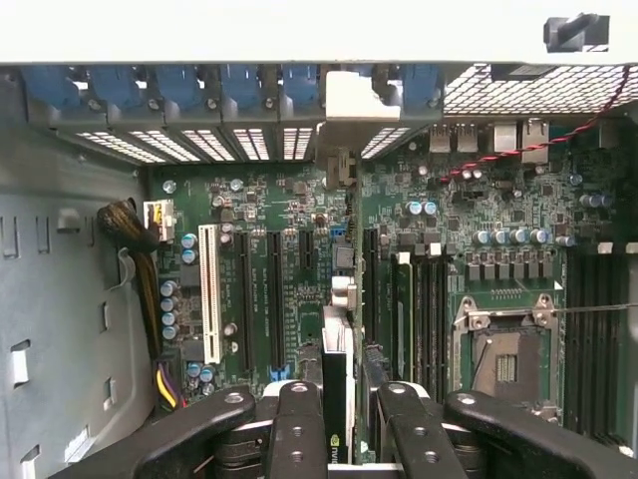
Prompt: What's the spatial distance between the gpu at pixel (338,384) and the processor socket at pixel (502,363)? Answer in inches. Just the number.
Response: 7.2

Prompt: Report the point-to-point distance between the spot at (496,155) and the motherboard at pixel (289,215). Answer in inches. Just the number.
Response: 5.3

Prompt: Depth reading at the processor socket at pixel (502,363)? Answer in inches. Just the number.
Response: 10.6

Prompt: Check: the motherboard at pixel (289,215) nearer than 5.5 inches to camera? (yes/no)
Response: No.

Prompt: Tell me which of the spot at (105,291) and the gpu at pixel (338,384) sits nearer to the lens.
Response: gpu at pixel (338,384)

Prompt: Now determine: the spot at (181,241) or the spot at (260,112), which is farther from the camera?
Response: spot at (181,241)

